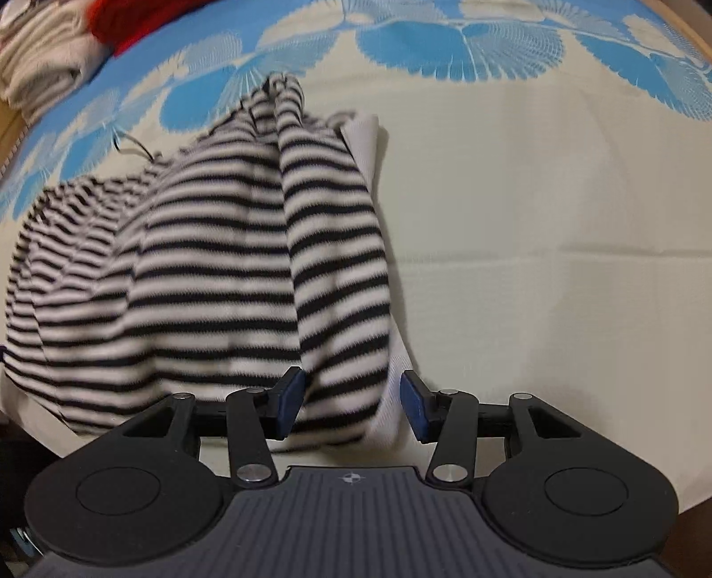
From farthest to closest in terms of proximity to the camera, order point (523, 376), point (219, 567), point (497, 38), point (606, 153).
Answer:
point (497, 38)
point (606, 153)
point (523, 376)
point (219, 567)

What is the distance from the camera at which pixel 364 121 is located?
0.24 m

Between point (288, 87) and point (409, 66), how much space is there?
0.15 meters

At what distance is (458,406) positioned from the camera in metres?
0.09

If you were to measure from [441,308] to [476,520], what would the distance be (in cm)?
15.9

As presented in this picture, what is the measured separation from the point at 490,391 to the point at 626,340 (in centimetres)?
10.1

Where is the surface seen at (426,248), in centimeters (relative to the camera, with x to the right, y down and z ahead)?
(4.7, -3.2, 21.0)

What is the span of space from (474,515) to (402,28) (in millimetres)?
459

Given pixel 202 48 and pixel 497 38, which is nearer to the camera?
pixel 497 38

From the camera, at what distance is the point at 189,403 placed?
8.2cm

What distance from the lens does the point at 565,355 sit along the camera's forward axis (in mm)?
168

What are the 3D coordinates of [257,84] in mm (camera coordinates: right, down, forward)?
(-115, -255, 325)

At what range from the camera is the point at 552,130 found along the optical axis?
8.64 inches

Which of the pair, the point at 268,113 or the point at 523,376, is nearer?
the point at 523,376

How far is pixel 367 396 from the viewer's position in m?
0.16

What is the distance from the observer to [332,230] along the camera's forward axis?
0.611ft

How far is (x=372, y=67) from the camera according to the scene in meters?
0.29

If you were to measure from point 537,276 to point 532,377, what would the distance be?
6.3 centimetres

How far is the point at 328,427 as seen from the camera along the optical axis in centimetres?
16.5

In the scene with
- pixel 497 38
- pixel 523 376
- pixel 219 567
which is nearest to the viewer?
pixel 219 567

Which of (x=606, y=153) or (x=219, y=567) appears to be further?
(x=606, y=153)

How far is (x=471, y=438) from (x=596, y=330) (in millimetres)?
158

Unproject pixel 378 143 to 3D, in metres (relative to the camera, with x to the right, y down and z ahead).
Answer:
(0.020, -0.125, 0.249)
